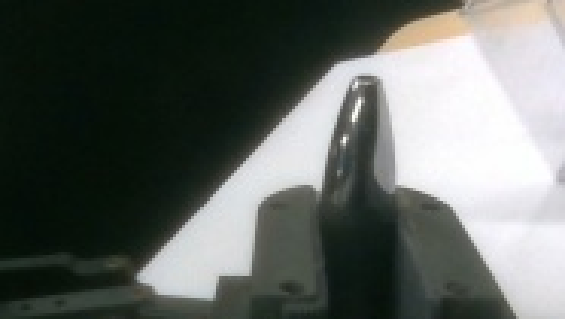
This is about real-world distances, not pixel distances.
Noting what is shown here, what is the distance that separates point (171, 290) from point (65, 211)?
82.6 cm

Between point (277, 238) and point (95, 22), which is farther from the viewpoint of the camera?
point (95, 22)

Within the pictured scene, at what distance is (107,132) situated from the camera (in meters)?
1.31

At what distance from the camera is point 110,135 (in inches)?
51.70

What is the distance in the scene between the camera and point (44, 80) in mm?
1251

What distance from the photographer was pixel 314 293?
73mm

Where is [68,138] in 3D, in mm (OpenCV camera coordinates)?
(-407, -39, 1261)

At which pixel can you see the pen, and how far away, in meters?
(356,271), 0.090 meters

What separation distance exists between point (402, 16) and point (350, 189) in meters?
1.59

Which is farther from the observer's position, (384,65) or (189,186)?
(189,186)

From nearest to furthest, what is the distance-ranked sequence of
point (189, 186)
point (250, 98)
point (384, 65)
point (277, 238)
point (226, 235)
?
point (277, 238)
point (226, 235)
point (384, 65)
point (189, 186)
point (250, 98)

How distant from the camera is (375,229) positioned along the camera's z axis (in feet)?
0.30

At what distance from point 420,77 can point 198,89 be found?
0.96 m

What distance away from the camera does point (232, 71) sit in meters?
1.49

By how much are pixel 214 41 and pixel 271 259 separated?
4.679ft

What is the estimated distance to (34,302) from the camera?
197mm

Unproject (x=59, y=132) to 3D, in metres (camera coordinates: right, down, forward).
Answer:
(-0.421, -0.050, 1.253)

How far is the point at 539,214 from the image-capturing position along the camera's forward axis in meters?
0.31
